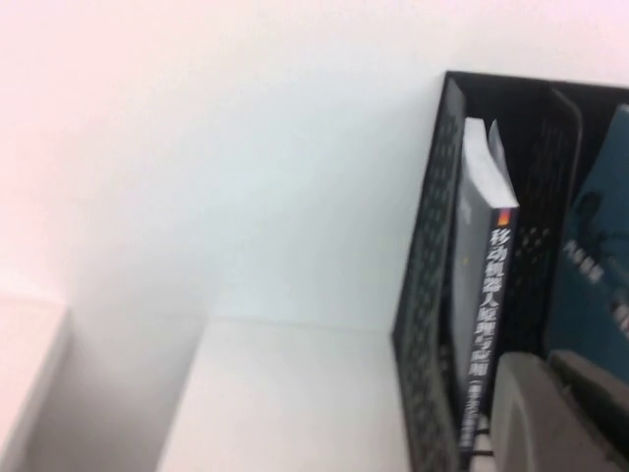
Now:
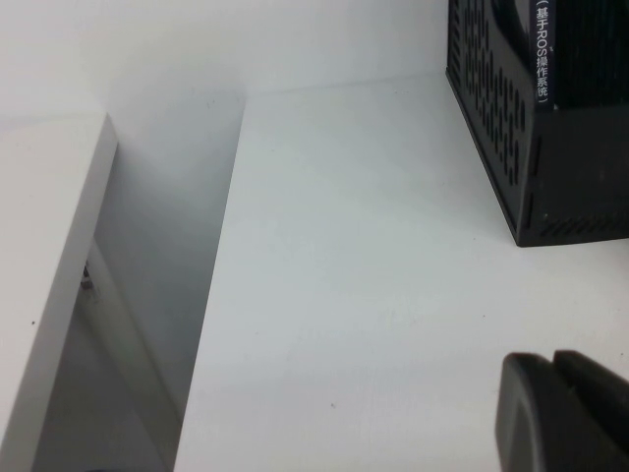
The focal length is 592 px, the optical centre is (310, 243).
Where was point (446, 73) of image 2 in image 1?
[390, 336]
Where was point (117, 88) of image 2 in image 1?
[86, 289]
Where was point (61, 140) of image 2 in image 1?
[17, 329]
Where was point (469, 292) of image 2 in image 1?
out of view
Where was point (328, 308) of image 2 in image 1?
out of view
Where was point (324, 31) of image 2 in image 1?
[290, 283]
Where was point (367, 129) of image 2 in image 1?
[311, 385]
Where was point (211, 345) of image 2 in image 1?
out of view
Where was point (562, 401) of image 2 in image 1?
on the gripper
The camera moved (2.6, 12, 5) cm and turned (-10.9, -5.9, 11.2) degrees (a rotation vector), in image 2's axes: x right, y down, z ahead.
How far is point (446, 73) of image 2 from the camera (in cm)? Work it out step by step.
Match in image 1: (390, 336)
Lens distortion: small
With the camera's turn undone = (390, 336) rotated by (10.9, 5.9, -11.2) degrees = (458, 200)
Shift in y = 200 - 73 = 127 px
Pixels from centre = 200 - 243 = -43 px
Depth = (focal length * move down - pixels from centre * move ahead) / shift = (592 * 12 - (-43) * 5) / 127 = (7104 - (-215)) / 127 = 7319 / 127 = 57.6 cm
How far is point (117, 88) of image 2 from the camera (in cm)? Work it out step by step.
Match in image 1: (86, 289)
Lens distortion: small
With the camera's turn undone = (86, 289) rotated by (10.9, 5.9, -11.2) degrees = (155, 212)
Shift in y = 212 - 88 = 124 px
Pixels from centre = 212 - 243 = -31 px
Depth = (focal length * move down - pixels from centre * move ahead) / shift = (592 * 12 - (-31) * 5) / 124 = (7104 - (-155)) / 124 = 7259 / 124 = 58.5 cm
